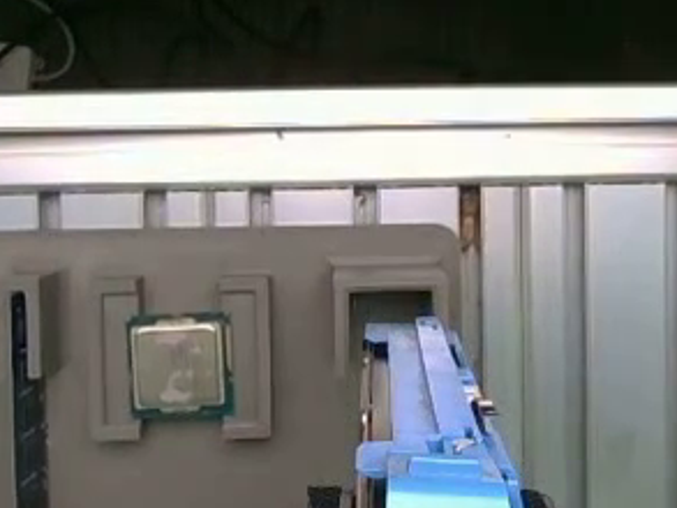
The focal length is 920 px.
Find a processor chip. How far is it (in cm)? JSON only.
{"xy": [179, 354], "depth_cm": 32.7}
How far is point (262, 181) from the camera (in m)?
0.348
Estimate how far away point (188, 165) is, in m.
0.347
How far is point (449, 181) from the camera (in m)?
0.351
